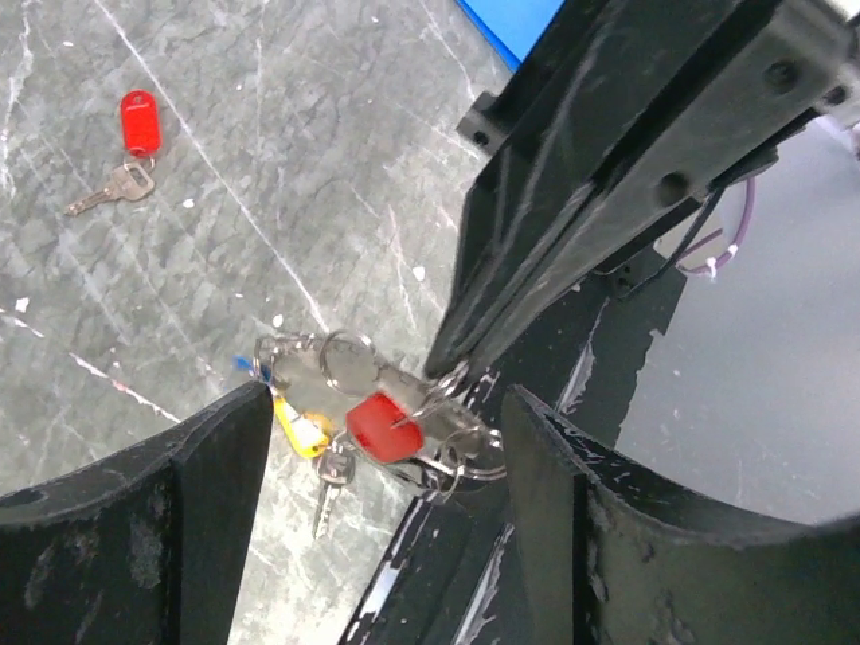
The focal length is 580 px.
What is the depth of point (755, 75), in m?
0.132
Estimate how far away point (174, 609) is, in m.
0.088
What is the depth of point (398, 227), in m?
0.420
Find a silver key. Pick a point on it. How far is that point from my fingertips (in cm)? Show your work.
Where the fingertips would meet: pixel (384, 394), depth ≈ 14.9 cm
Silver key: pixel (131, 184), depth ≈ 36.0 cm
Ahead = object depth − fingertip depth = 36.0 − 14.9 = 21.1 cm
Right of the fingertips ≈ -16.7 cm
Down from the fingertips ≈ -10.6 cm
Straight-line distance = √(ahead² + right² + down²) = √(21.1² + (-16.7)² + (-10.6)²) = 28.9 cm
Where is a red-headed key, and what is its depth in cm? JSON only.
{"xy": [139, 104], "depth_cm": 37.2}
